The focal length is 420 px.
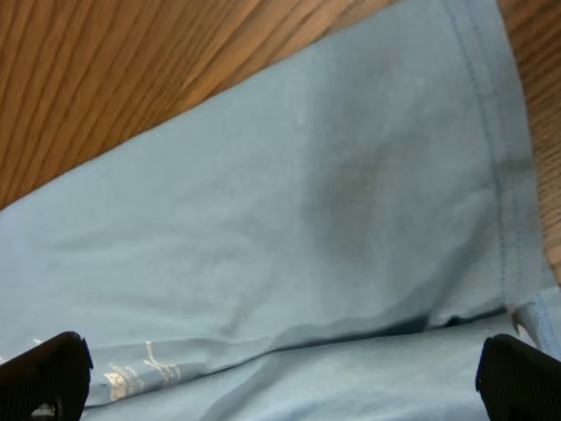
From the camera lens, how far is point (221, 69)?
194 millimetres

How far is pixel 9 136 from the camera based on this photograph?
0.865 ft

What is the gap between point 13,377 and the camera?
71 millimetres

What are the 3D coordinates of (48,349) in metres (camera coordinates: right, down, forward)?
(-0.045, 0.027, 0.082)

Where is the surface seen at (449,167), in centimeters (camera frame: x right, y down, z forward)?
(7.3, -1.9, 17.8)

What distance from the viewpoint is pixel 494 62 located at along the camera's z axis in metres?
0.155

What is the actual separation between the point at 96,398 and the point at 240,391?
15.7 cm

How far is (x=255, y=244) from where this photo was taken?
0.769 ft

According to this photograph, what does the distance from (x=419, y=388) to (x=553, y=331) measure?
0.264ft

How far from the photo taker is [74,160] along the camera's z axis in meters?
0.254

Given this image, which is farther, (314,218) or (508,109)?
(314,218)

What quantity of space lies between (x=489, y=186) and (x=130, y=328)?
260 millimetres

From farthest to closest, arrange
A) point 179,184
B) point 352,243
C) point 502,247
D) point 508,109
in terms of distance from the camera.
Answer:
point 179,184, point 352,243, point 502,247, point 508,109

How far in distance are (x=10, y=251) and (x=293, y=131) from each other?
0.255 metres

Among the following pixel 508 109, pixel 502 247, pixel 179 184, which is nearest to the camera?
pixel 508 109

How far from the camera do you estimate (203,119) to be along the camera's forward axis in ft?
0.687

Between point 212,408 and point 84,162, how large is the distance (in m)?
0.196

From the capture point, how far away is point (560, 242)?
0.176m

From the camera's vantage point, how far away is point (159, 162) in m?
0.232

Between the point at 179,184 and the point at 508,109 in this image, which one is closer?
the point at 508,109

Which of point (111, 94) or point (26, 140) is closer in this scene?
point (111, 94)

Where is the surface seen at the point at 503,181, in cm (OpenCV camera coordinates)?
(9.3, -1.2, 17.3)

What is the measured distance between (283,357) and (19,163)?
0.212 metres
